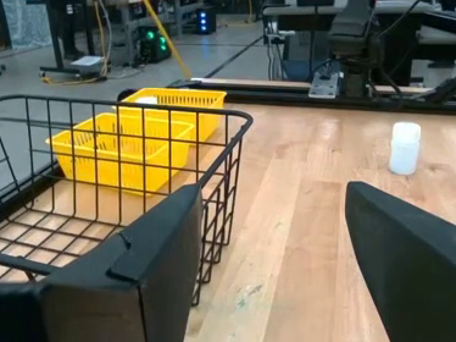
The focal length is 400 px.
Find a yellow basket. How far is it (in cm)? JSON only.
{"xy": [142, 158], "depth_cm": 47.3}
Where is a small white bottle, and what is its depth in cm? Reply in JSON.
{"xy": [407, 133], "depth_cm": 49.9}
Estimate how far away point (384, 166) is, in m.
0.532
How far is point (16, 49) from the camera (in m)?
5.017
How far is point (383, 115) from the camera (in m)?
0.720
